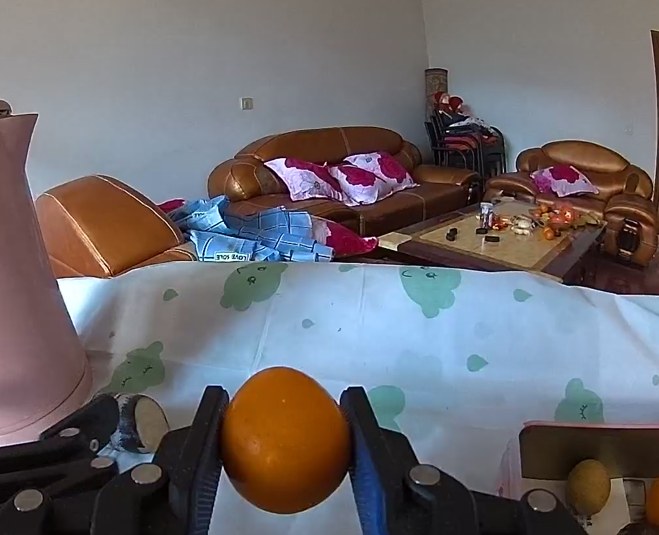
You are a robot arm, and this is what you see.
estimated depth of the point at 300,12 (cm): 285
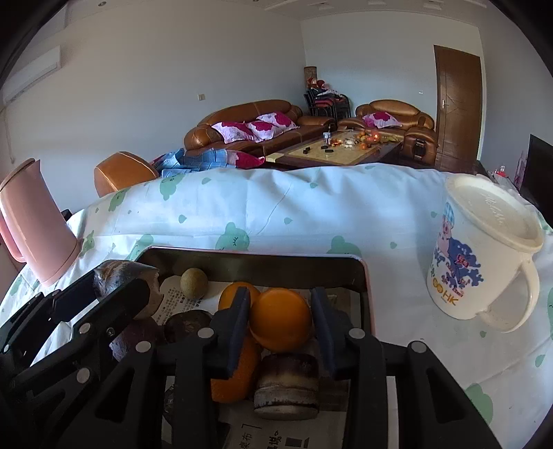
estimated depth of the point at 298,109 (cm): 322
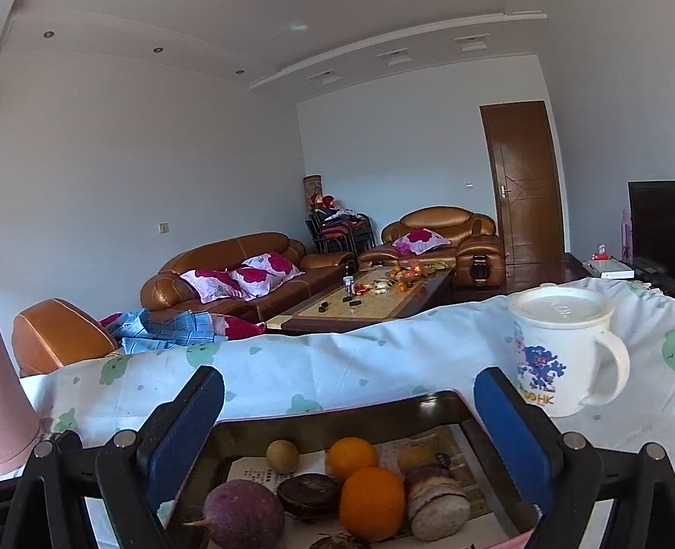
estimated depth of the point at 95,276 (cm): 207
